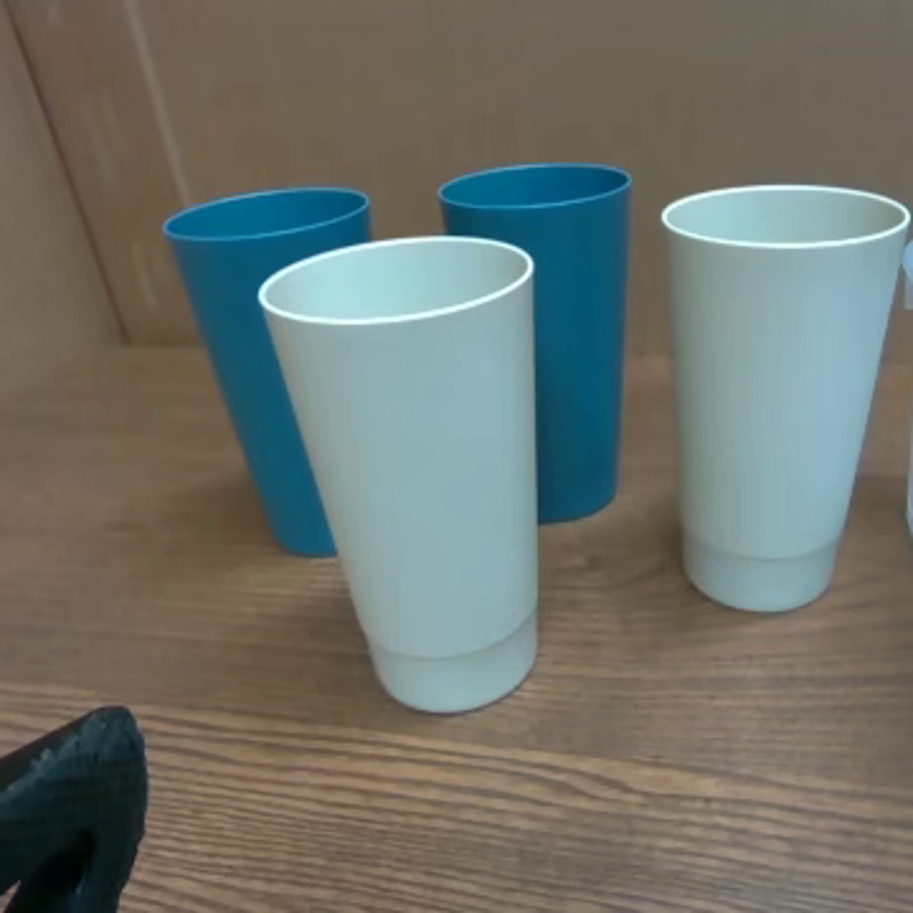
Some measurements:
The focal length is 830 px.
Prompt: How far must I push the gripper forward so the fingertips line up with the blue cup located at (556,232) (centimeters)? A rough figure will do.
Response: Approximately 29 cm.

